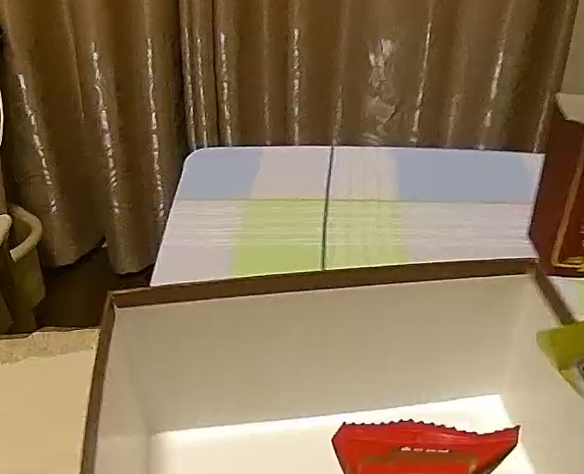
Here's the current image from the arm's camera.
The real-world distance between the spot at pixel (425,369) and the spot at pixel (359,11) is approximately 127.6 centimeters.
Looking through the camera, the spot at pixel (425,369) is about 40.1 centimeters away.
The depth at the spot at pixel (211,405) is 39.6 centimeters.
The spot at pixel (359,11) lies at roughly 150.3 centimeters from the camera.
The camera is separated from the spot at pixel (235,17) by 146.3 centimeters.
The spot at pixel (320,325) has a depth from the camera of 37.1 centimeters.
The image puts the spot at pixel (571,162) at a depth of 49.2 centimeters.
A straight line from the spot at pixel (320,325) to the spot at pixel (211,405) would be 9.1 centimeters long.
